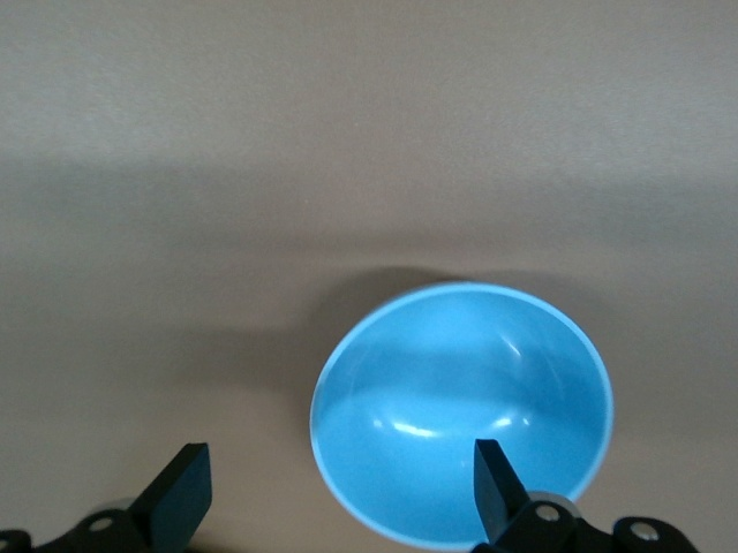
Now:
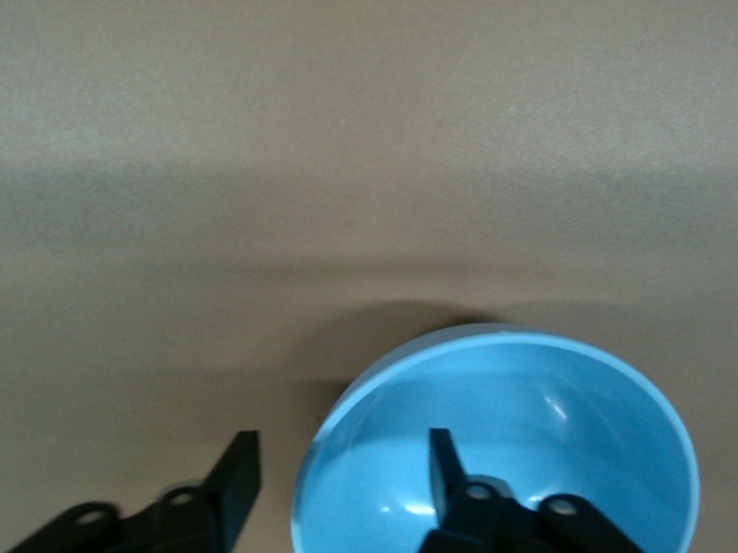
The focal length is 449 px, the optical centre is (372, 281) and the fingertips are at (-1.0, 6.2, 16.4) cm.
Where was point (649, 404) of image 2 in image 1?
[583, 353]
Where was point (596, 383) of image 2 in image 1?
[542, 330]
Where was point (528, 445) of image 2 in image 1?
[493, 384]
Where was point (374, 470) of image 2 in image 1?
[370, 396]
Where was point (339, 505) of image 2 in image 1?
[347, 423]
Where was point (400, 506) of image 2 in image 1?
[389, 424]
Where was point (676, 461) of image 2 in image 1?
[599, 401]
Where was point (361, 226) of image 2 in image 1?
[368, 206]
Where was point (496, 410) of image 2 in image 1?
[469, 355]
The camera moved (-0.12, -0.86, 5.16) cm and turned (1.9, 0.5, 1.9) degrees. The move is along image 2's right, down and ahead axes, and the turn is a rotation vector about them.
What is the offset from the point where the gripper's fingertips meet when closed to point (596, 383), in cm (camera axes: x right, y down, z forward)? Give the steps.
In image 1: (542, 330)
Lens distortion: small
Corrected for the turn = (542, 330) rotated by (-1.9, -0.5, -1.9) degrees = (540, 339)
Disparity in x = 540 - 596 = -56 px
Pixels from centre = 540 - 372 = 168 px
Depth = (focal length × move right - pixels from centre × move ahead) / disparity = (449 × (-0.12) - 168 × 5.16) / (-56) = (-53.88 - 866.88) / (-56) = -920.76 / (-56) = 16.4 cm
Right of the camera = (x - centre x) × depth / focal length = (596 - 372) × 16.4 / 449 = 8.2 cm
Down from the camera = (y - centre y) × depth / focal length = (383 - 281) × 16.4 / 449 = 3.7 cm
From the fingertips = (right, down, depth) - fingertips = (8.2, 3.7, 16.4) - (-1.0, 6.2, 16.4) = (9.2, -2.5, 0.0) cm
If I closed now, would that point be between the fingertips? no
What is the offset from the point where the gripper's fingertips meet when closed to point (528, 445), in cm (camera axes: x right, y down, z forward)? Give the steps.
In image 1: (493, 384)
Lens distortion: small
Corrected for the turn = (493, 384) rotated by (-1.9, -0.5, -1.9) degrees = (493, 395)
Disparity in y = 395 - 445 = -50 px
Pixels from centre = 395 - 281 = 114 px
Depth = (focal length × move down - pixels from centre × move ahead) / disparity = (449 × (-0.86) - 114 × 5.16) / (-50) = (-386.14 - 588.24) / (-50) = -974.38 / (-50) = 19.5 cm
Right of the camera = (x - centre x) × depth / focal length = (528 - 372) × 19.5 / 449 = 6.8 cm
Down from the camera = (y - centre y) × depth / focal length = (445 - 281) × 19.5 / 449 = 7.1 cm
From the fingertips = (right, down, depth) - fingertips = (6.8, 7.1, 19.5) - (-1.0, 6.2, 16.4) = (7.8, 0.9, 3.1) cm
If I closed now, would that point be between the fingertips? no
